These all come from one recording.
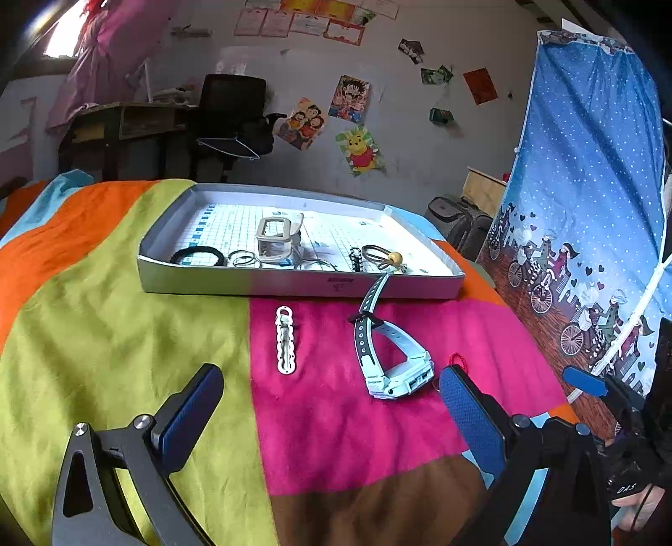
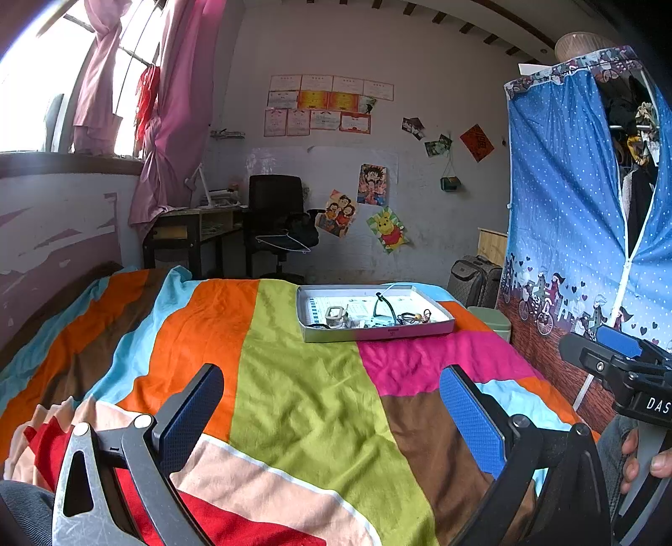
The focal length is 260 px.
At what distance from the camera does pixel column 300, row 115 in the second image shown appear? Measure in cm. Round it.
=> 193
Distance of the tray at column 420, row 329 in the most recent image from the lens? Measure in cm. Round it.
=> 54
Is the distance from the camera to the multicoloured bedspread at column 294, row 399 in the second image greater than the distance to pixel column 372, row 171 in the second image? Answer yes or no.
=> No
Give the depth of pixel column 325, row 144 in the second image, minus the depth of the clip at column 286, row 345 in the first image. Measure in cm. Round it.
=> 184
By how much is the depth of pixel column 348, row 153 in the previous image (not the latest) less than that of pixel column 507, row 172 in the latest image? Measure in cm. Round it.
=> 34
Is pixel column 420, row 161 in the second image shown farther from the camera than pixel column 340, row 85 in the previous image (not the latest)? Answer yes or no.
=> Yes
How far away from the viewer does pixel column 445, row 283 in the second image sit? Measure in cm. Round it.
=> 253
